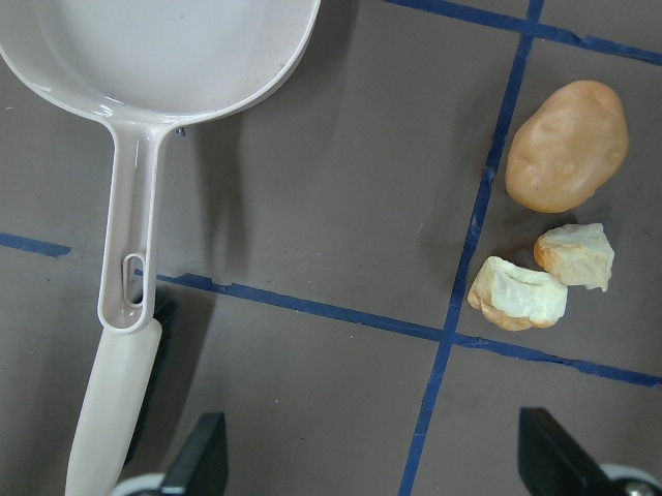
Query: distance camera the surface at 238,432
Result: I'd say 391 mm.
Query: The surface at 59,133 is how far from the camera?
Result: Maybe 358 mm.
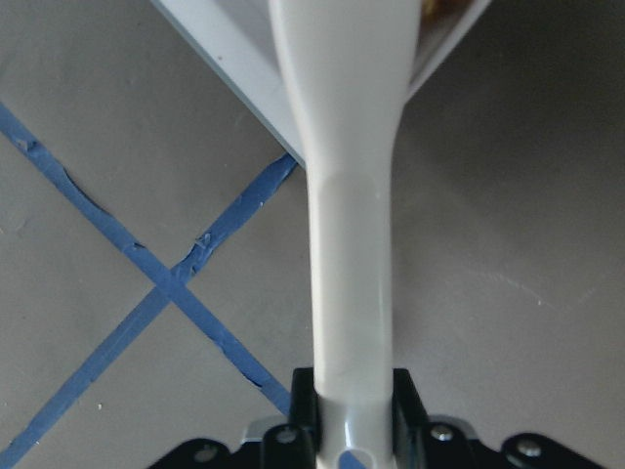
Query: distance camera the surface at 286,118
Result: I'd say 171 mm.
Query: The surface at 139,234 is how far from the camera?
Result: Maybe 196 mm.
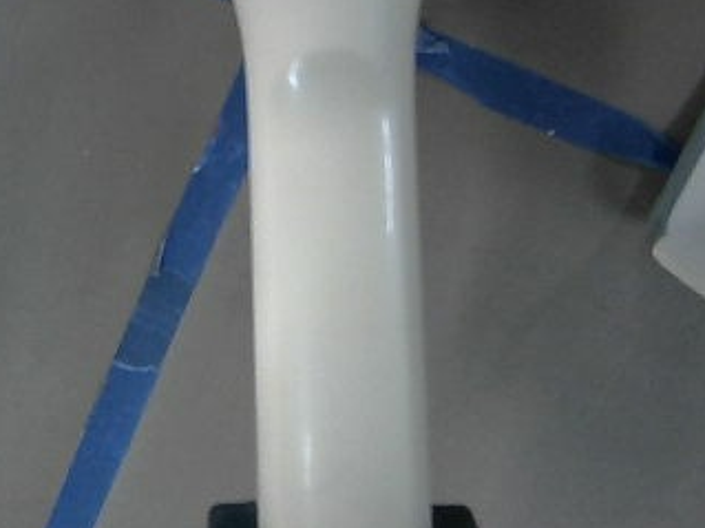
Query: distance camera the surface at 356,169
Result: I'd say 135 mm.
Query: The surface at 160,89 is how far from the camera?
Result: Maybe 199 mm.
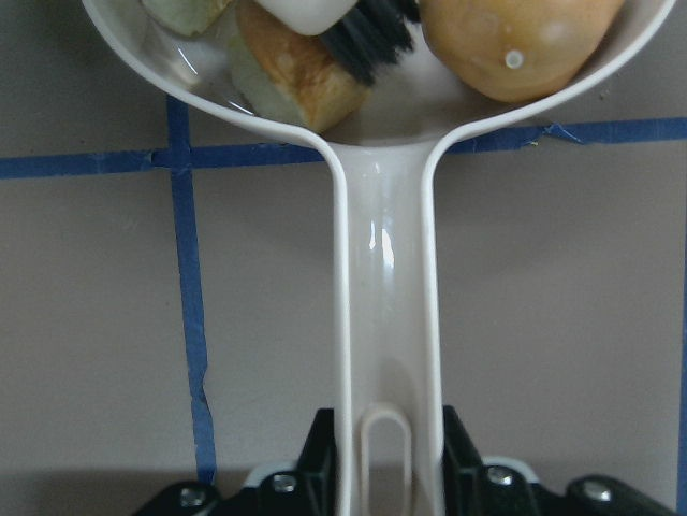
Query: distance camera the surface at 25,353
Result: I'd say 249 mm.
Query: The surface at 622,224 is how far from the camera?
Result: Maybe 231 mm.
